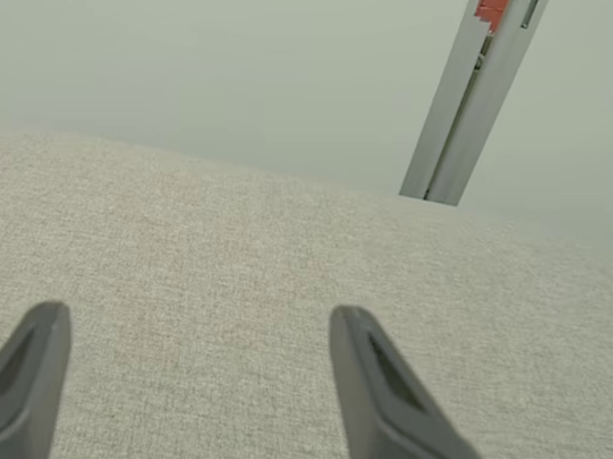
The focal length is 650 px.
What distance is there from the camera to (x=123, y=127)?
780 mm

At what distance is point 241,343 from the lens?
0.952ft

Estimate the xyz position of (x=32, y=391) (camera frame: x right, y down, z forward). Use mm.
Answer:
(-37, 22, 80)

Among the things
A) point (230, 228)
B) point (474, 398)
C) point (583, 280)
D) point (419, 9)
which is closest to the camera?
point (474, 398)

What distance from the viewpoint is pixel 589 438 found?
0.973 feet

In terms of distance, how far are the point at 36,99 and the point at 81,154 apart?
0.369 meters

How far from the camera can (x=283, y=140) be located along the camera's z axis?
803mm

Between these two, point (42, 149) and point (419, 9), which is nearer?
point (42, 149)

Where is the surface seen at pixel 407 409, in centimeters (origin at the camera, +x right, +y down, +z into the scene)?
(1.3, 2.3, 8.3)

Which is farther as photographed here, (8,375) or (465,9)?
(465,9)

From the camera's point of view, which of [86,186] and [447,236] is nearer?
[86,186]

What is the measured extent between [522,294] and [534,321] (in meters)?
0.026

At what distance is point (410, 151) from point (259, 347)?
56.9 centimetres

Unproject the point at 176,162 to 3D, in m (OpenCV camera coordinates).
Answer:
(-0.096, -0.050, 0.475)

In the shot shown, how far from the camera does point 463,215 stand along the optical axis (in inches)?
19.82

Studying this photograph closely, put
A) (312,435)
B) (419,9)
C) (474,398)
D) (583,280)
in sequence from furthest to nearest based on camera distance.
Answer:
(419,9) → (583,280) → (474,398) → (312,435)

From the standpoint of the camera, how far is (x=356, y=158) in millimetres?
821

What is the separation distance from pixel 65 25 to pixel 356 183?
1.297 feet

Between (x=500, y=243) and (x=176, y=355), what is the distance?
270 mm

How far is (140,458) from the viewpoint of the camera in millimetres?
221

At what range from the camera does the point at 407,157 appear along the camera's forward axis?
0.824 m

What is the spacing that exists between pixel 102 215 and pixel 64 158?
9.6 centimetres

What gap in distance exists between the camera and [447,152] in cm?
83.1
